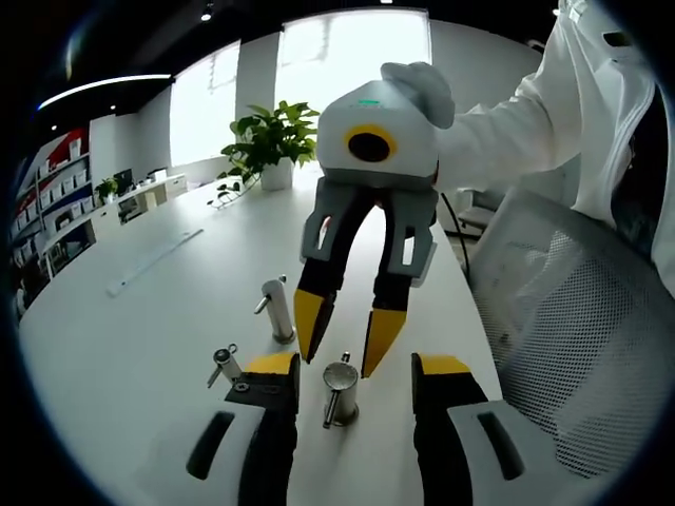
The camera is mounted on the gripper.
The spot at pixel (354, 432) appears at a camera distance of 131 mm.
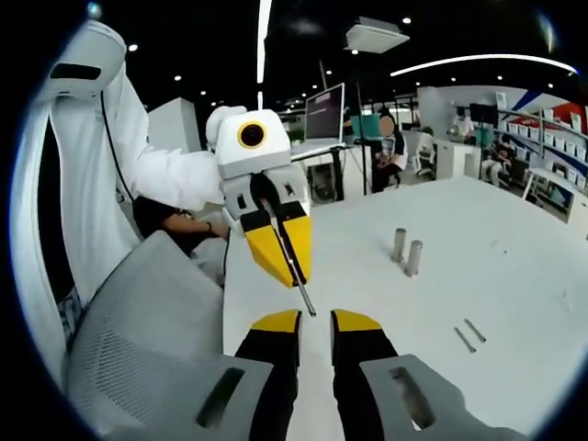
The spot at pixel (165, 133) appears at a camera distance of 3239 mm.
